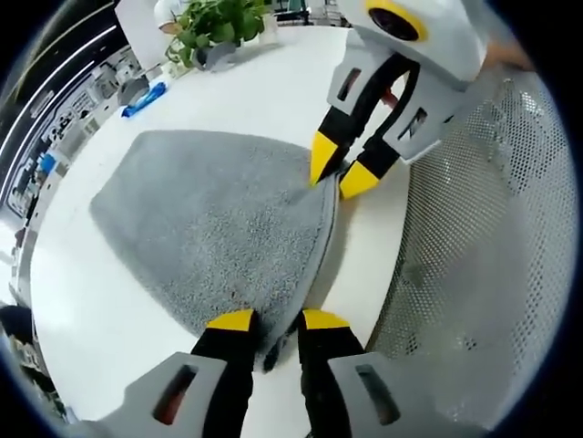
The z-distance from the camera to the towel at column 209, row 229 is 14 cm.
The z-distance from the camera to the white table at column 263, row 83 is 29 cm.
The z-distance from the camera to the spot at pixel column 299, row 222 is 14 cm.
The z-distance from the camera to the spot at pixel column 347, row 99 is 11 cm.
The z-distance from the camera to the spot at pixel column 177, row 245 is 14 cm.
The z-distance from the camera to the spot at pixel column 408, row 173 is 16 cm.
The segment joining the white table at column 263, row 83 and the towel at column 209, row 229 has a length of 30 cm.
